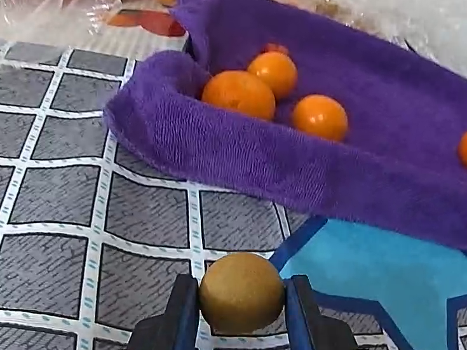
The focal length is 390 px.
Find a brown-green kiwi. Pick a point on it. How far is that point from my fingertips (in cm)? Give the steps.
Where the fingertips would meet: pixel (240, 288), depth ~ 13.1 cm
Brown-green kiwi: pixel (241, 293), depth ~ 11.0 cm
Ahead = object depth - fingertip depth = 11.0 - 13.1 = -2.1 cm
Right of the fingertips ~ 0.0 cm
Down from the fingertips ~ -0.4 cm
Distance = sqrt(ahead**2 + right**2 + down**2) = sqrt((-2.1)**2 + 0.0**2 + (-0.4)**2) = 2.1 cm
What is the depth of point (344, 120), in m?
0.216
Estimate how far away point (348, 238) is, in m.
0.189
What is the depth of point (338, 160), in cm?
17.7
